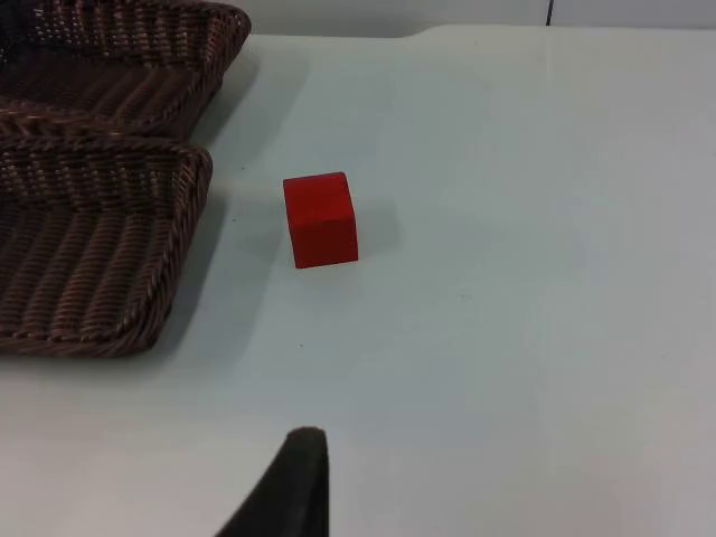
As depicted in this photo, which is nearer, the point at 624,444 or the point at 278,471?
the point at 278,471

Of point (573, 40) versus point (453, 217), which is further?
point (573, 40)

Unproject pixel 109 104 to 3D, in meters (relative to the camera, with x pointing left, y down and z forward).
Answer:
(0.232, -0.172, 0.644)

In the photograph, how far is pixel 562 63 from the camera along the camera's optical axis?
0.671 m

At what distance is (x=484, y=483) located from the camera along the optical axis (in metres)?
0.399

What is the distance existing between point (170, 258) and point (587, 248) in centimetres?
30.2

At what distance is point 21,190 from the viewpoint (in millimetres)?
557

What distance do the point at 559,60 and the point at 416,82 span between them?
0.143 m

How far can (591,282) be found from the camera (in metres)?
0.491

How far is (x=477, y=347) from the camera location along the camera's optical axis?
0.461 metres

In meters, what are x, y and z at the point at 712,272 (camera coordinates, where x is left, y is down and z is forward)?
(-0.254, -0.011, 0.492)

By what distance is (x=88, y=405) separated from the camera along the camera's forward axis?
0.449 metres

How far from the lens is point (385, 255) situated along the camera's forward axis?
52.0 cm

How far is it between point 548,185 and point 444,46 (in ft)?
0.744

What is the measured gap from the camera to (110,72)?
2.232 feet

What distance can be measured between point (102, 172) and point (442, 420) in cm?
32.5

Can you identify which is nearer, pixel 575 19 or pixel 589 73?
pixel 589 73

